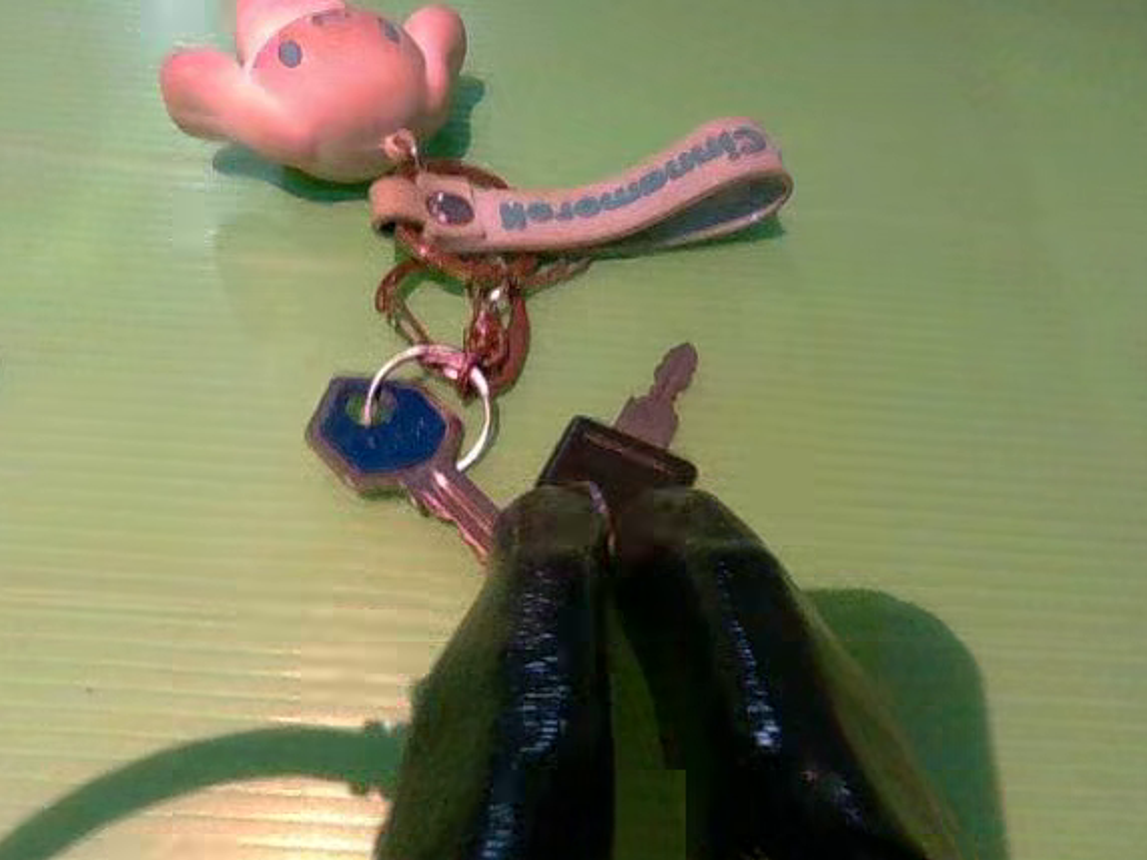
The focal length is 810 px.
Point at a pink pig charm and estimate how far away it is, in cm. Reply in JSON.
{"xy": [311, 75], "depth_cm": 13.1}
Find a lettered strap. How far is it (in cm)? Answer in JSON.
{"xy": [598, 207], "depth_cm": 13.9}
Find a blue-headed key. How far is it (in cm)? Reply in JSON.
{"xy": [390, 436], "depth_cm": 11.8}
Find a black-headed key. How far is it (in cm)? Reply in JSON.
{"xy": [614, 452], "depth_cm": 11.9}
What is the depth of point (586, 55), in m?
0.17
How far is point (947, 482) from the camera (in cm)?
12.6
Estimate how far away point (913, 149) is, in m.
0.17
